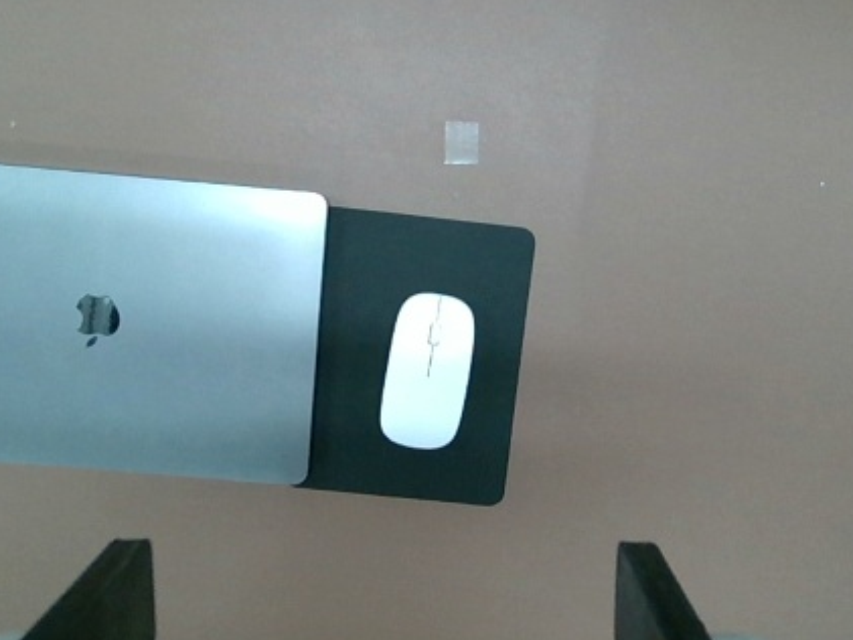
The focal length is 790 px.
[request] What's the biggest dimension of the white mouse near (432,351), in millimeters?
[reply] 114mm
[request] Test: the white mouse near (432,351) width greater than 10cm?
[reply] No
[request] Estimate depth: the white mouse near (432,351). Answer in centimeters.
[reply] 56.6cm
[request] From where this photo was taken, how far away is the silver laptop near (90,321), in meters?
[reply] 0.550m
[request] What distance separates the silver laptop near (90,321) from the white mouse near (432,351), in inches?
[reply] 9.5in
